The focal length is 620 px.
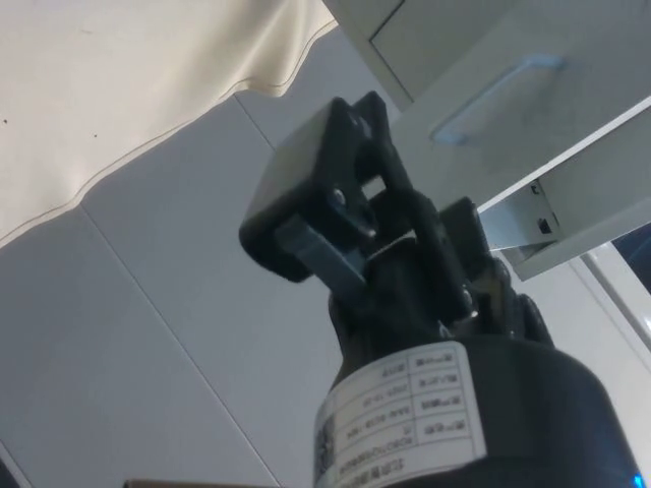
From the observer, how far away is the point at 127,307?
51.41 inches

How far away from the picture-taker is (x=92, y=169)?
66.6 cm

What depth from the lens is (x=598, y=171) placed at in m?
0.459

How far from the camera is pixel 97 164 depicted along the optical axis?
0.662 meters

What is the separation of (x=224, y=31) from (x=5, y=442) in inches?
42.21

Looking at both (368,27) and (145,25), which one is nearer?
(145,25)

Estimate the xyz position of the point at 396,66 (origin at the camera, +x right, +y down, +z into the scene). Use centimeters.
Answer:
(5.9, -16.3, 53.5)

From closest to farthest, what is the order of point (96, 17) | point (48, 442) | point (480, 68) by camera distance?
1. point (480, 68)
2. point (96, 17)
3. point (48, 442)

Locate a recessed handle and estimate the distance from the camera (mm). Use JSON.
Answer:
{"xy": [490, 90], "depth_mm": 303}

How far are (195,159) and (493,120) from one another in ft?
3.611

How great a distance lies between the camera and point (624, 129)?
0.435 m

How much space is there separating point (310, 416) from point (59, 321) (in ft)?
1.833

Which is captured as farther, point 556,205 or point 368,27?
point 368,27

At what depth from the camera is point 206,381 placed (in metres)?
1.304

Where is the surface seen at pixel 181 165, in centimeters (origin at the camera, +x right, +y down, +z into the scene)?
(-31.5, -19.4, 133.7)

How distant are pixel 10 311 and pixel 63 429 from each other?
0.266 m

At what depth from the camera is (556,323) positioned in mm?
1355

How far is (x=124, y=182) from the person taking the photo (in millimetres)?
1325
